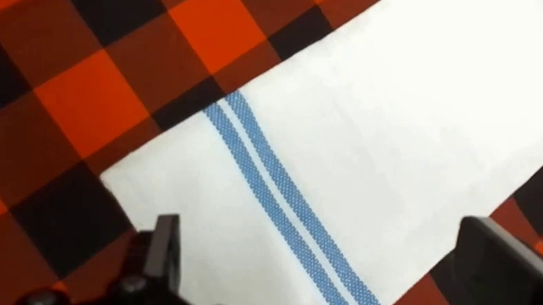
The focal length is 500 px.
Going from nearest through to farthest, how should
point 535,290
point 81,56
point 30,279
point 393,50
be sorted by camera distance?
point 535,290 → point 30,279 → point 81,56 → point 393,50

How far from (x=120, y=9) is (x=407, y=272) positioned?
20.8cm

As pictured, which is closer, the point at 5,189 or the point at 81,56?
the point at 5,189

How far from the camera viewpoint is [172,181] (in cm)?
24.4

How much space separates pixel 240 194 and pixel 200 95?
0.056m

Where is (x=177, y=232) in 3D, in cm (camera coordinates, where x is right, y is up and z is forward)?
(-2.8, -2.4, 14.6)

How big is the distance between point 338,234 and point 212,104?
9.6 centimetres

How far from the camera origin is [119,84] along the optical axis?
0.805 feet

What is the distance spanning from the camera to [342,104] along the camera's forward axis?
0.289 metres

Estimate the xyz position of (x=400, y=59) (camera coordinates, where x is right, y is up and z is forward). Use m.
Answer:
(0.075, 0.055, 0.310)

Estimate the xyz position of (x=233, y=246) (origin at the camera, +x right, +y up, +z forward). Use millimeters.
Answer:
(-19, -47, 250)

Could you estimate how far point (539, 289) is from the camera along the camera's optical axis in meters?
0.129

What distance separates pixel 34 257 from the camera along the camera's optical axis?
0.217 m

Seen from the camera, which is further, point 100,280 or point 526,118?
point 526,118

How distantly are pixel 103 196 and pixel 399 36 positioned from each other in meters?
0.196

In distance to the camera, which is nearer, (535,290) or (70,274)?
(535,290)

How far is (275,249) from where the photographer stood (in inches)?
10.16

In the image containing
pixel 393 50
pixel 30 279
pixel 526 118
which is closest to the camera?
pixel 30 279

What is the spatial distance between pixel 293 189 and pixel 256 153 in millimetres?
28

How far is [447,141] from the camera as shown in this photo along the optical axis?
1.022 feet

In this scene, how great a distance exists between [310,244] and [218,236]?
1.96 inches

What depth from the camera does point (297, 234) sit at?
0.866ft

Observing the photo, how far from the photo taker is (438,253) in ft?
0.963
